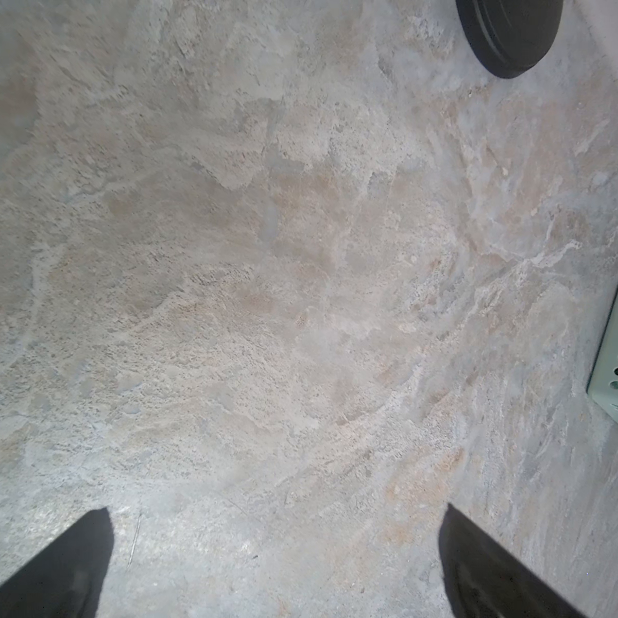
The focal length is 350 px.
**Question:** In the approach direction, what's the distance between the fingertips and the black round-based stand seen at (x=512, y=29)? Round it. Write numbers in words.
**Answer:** twenty-three centimetres

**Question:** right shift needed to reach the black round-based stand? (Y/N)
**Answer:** Y

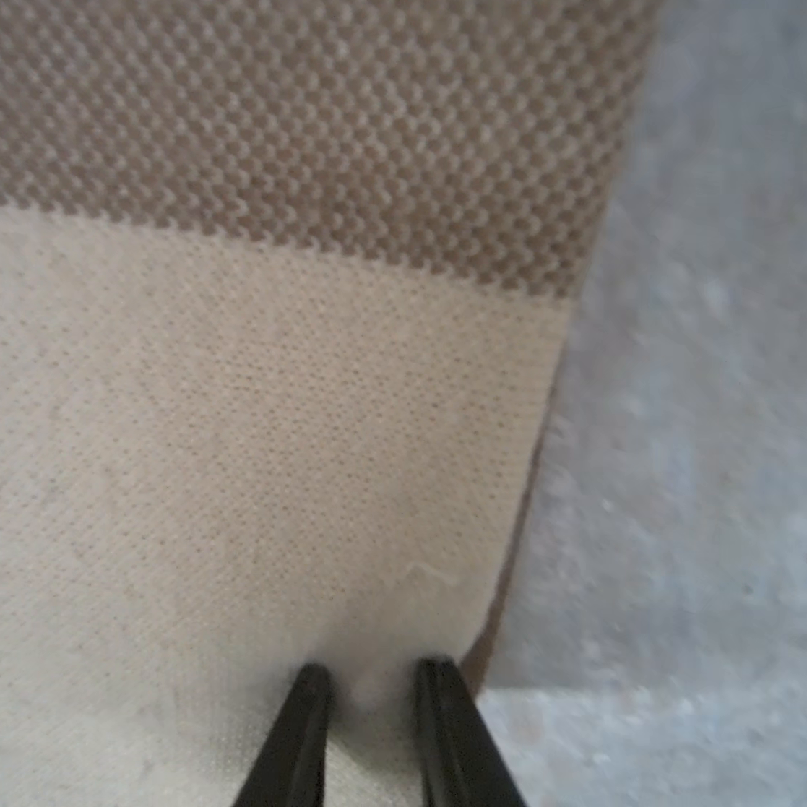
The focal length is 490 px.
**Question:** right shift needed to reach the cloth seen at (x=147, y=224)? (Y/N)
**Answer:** N

